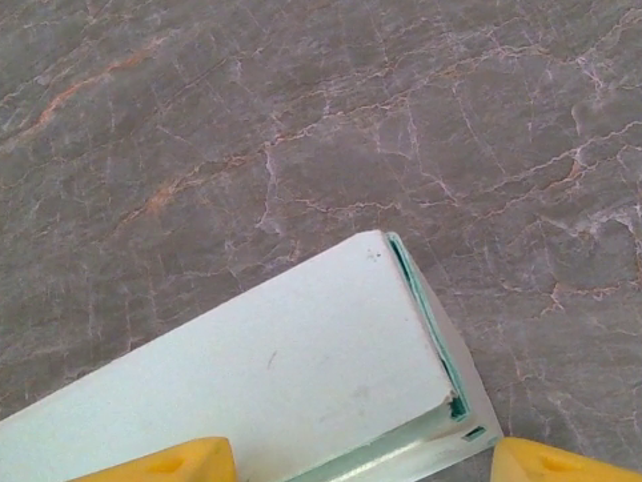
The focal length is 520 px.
Query: In this image, is the paper box near 264,378 over 25 cm away from the camera? Yes or no?
Result: No
Query: Of the two, pixel 127,44 and pixel 123,368, which is closest to the camera?
Result: Pixel 123,368
Query: So how far away from us is pixel 15,27 in this picture? Give it in centimeters.
Result: 37.1 cm
Query: Please determine how far apart the paper box near 264,378 and pixel 123,368 are. Give it in centimeters.
Result: 3.6 cm
Query: Camera distance of pixel 365,29? Give it in centimeters.
Result: 26.3 cm
Query: Camera-to-pixel 408,143 range? Give it in centimeters.
Result: 23.1 cm
